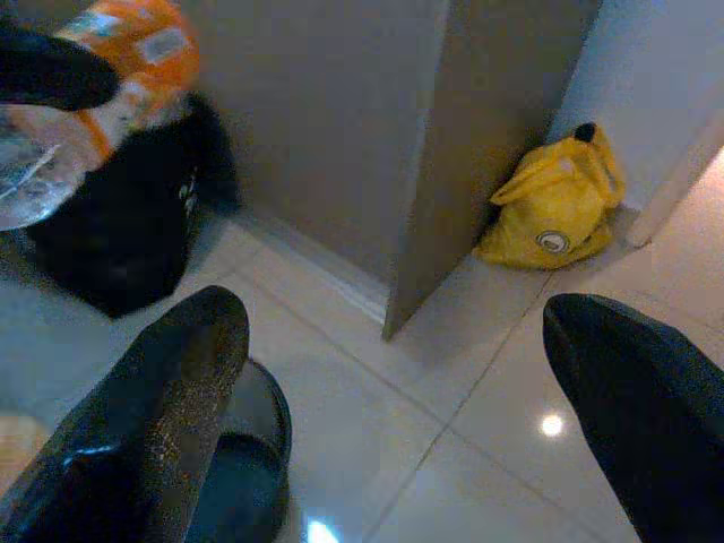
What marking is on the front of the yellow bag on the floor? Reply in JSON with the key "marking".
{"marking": "a round, pale emblem with a dark outline"}
Range to point (x=594, y=108)?
about 972 mm
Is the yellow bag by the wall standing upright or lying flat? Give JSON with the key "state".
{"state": "upright"}
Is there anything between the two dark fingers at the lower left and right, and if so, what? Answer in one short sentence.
No, there is nothing gripped between them, only the tiled floor in view.
Is it more than 100 mm from the camera to the spot located at (x=119, y=63)?
yes
